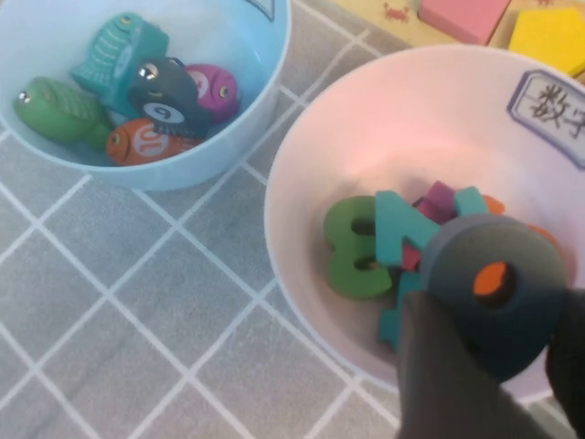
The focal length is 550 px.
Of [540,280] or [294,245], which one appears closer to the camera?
[540,280]

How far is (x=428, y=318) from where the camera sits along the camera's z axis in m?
0.100

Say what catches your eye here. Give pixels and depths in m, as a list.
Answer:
- pink bowl [411,120]: 0.218 m
- green numeral [356,248]: 0.204 m

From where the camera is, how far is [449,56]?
0.638 ft

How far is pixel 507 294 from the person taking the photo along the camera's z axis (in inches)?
4.50

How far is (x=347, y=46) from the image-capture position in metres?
0.254

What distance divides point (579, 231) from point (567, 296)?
0.317ft

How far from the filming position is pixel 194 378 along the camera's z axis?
0.209m

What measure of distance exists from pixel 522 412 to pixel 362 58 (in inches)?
8.13

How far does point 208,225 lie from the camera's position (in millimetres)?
231

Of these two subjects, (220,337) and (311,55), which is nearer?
(220,337)

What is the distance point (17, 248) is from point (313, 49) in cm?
15.8

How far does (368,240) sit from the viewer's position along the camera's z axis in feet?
0.670

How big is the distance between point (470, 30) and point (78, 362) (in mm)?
211

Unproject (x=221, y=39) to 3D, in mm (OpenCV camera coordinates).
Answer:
(-30, -88, 262)

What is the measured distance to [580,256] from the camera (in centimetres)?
19.1

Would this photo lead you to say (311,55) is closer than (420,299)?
No

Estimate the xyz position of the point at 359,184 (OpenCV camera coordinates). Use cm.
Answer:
(3.0, -1.7, 22.5)
